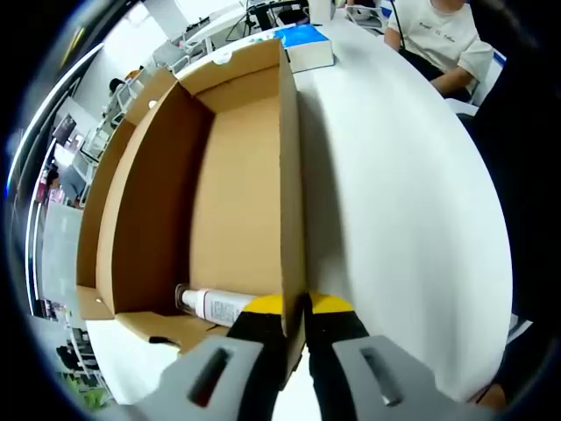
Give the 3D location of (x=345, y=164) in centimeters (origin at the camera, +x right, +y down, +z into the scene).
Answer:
(5.2, -4.7, 17.3)

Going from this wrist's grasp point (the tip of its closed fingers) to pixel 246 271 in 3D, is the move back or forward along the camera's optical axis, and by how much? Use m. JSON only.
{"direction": "forward", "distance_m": 0.035}

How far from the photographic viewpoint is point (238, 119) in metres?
0.225

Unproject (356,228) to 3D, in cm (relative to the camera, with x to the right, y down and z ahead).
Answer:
(5.5, 1.4, 15.4)

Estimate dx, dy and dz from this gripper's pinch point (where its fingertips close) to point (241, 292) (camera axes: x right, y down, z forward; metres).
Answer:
(-0.044, 0.023, 0.030)

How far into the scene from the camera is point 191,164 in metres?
0.214

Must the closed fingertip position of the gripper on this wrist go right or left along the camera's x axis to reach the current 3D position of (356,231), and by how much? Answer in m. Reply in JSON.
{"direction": "right", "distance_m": 0.057}

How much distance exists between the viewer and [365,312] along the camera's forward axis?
13.0cm

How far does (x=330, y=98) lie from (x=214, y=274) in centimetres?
24.8

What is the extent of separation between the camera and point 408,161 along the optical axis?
15.8 centimetres

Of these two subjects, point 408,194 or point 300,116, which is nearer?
point 408,194

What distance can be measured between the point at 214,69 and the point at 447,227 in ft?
1.052

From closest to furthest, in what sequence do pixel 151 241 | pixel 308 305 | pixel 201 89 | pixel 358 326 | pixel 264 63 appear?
pixel 358 326
pixel 308 305
pixel 151 241
pixel 264 63
pixel 201 89

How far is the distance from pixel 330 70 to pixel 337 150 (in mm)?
169

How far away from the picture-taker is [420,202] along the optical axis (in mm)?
145

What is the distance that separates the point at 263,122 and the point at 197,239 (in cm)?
15.9

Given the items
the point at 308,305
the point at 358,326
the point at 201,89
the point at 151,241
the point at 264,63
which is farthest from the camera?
the point at 201,89

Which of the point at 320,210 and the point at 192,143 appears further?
the point at 192,143

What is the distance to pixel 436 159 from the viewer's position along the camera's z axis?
15.1 centimetres

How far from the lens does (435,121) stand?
0.163m

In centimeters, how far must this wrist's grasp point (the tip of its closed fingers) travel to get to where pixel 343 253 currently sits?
5.4

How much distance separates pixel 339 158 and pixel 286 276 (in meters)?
0.138

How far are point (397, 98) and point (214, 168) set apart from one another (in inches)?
10.11

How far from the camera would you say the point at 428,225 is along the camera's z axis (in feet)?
0.449

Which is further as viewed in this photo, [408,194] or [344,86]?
[344,86]

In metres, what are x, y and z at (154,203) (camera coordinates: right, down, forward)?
(-0.144, -0.010, 0.154)

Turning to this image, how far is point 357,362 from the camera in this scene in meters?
0.043
